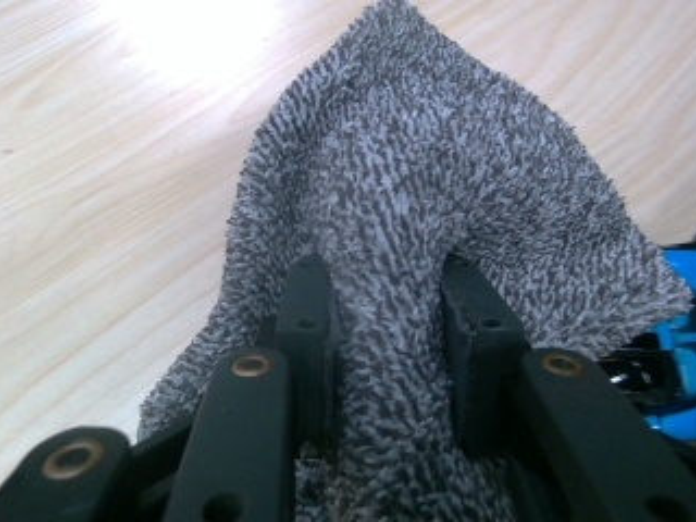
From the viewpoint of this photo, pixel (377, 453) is 2.8in away.
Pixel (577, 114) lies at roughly 8.5in from the camera.
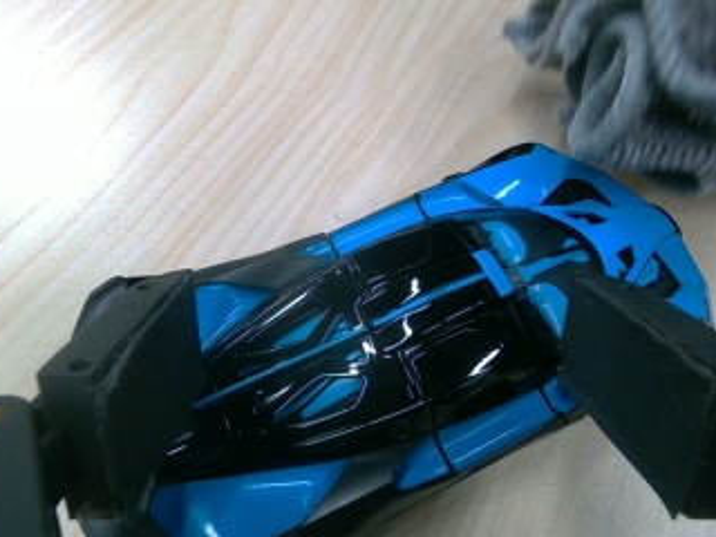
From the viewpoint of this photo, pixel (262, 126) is 6.6in away.
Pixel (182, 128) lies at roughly 6.6in from the camera.
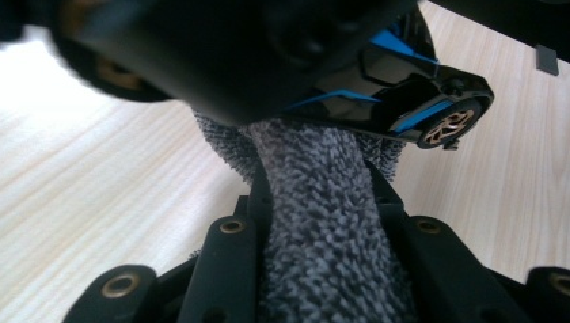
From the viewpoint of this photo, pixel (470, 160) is 8.9in away.
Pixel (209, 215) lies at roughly 6.8in from the camera.
